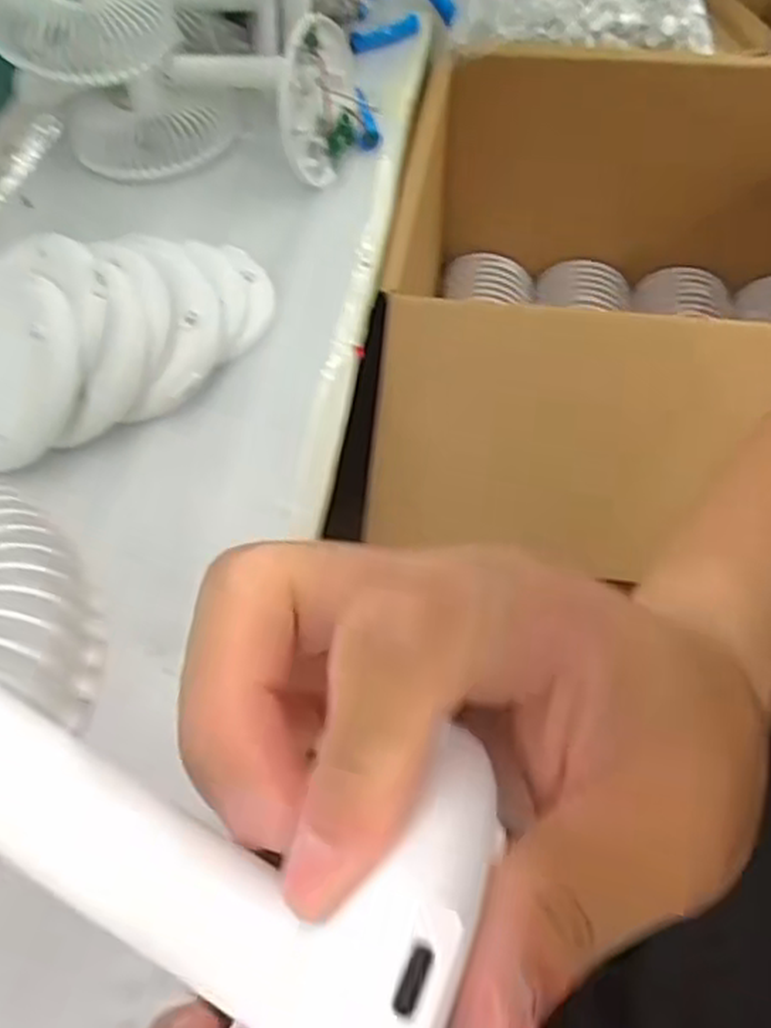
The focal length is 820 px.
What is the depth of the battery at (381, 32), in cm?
72.3
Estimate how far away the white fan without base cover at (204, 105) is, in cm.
61.3
